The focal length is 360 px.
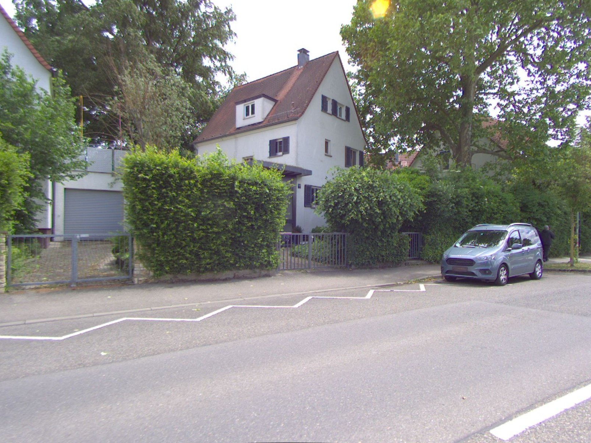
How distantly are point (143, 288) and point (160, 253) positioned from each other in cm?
93

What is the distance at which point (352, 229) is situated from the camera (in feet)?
41.1

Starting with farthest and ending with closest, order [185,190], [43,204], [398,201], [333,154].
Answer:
1. [333,154]
2. [43,204]
3. [398,201]
4. [185,190]

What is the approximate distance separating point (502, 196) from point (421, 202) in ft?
18.1

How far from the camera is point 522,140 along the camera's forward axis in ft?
68.2

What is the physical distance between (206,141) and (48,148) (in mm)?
13729

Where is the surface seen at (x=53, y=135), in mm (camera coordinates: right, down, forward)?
(-6805, -2325, 10170)

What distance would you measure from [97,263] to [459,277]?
11.2 meters

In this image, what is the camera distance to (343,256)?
1254 centimetres

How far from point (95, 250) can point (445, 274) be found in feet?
41.1

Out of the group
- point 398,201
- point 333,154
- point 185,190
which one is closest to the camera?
point 185,190

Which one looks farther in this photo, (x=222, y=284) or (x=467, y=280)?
(x=467, y=280)

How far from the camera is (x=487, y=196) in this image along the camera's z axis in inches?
642

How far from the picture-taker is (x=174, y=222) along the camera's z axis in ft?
30.0

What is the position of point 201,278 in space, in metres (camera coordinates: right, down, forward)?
(-2.50, 1.46, 9.63)

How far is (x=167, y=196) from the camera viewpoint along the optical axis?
8935 mm

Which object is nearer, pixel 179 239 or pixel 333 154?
pixel 179 239

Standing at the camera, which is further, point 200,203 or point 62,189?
point 62,189

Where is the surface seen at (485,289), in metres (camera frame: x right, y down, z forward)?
(4.78, 1.64, 9.20)

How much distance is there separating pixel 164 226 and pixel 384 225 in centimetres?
754

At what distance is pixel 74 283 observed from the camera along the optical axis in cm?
830

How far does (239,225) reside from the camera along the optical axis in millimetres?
9998

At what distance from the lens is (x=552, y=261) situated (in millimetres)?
16095
